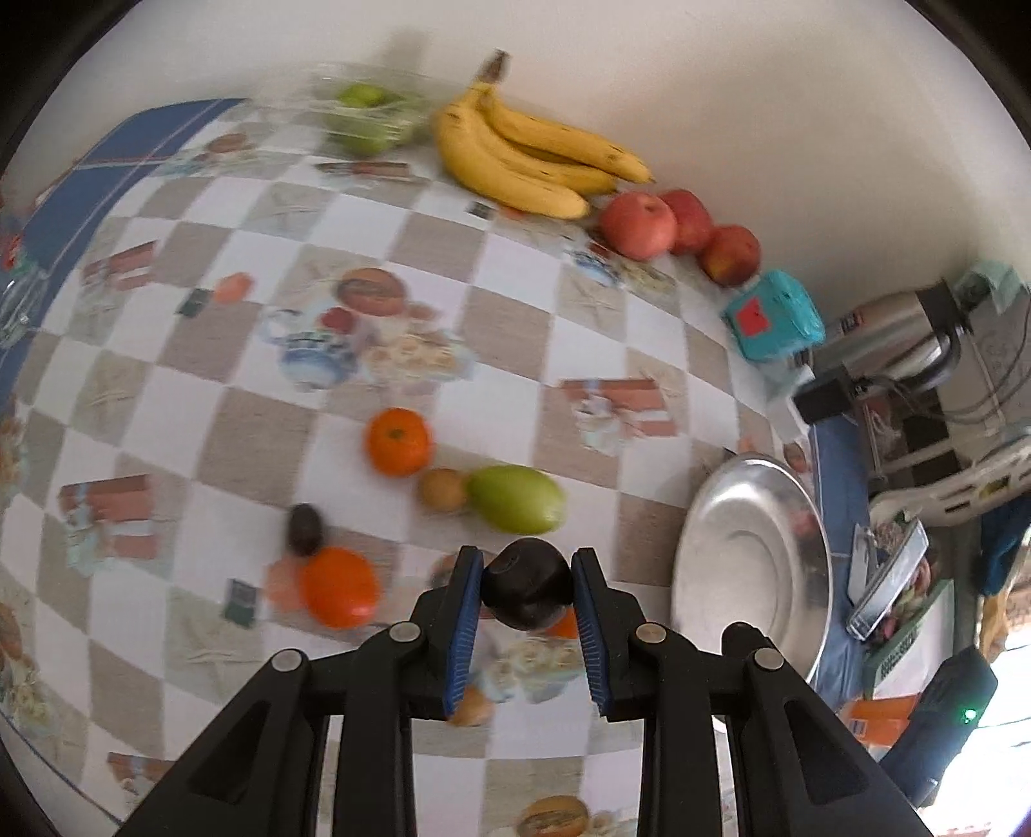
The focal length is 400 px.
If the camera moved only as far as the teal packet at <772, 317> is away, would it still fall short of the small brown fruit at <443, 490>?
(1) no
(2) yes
1
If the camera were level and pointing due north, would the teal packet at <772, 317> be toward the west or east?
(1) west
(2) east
2
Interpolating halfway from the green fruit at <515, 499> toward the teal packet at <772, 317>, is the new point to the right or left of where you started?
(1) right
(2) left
1
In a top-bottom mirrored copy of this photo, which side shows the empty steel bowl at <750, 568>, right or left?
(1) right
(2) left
1
